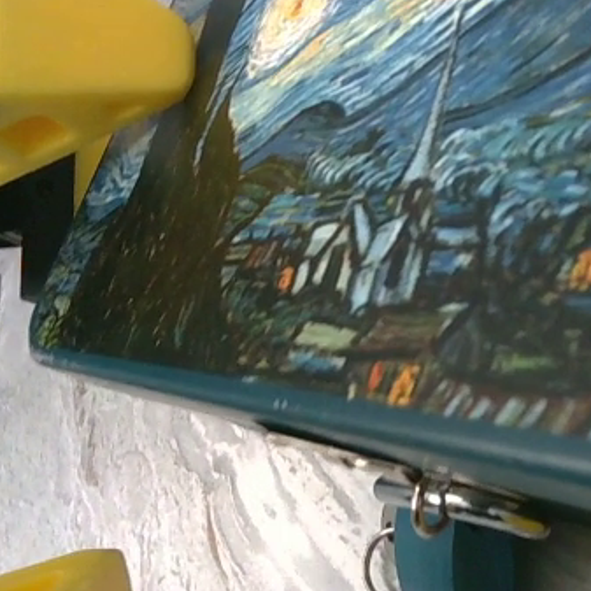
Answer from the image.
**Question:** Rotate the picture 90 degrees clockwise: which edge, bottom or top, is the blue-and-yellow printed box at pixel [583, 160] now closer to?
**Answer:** Bottom.

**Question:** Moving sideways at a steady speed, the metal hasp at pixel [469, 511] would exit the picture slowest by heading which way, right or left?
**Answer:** Left.

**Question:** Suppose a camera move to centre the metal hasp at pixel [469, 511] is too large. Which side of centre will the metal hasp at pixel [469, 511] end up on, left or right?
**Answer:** Left.

